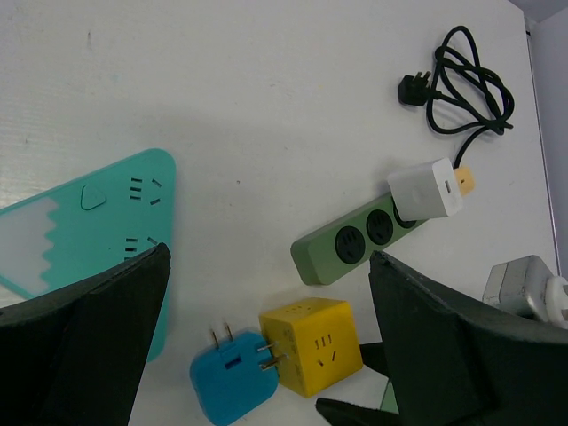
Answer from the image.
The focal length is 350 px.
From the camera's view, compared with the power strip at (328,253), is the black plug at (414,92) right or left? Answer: Right
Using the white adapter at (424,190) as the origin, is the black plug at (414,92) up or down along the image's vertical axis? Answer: Up
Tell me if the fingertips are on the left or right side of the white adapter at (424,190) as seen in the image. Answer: Left
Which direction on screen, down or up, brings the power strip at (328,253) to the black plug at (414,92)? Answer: Up
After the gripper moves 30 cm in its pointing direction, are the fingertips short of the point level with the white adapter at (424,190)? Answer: No
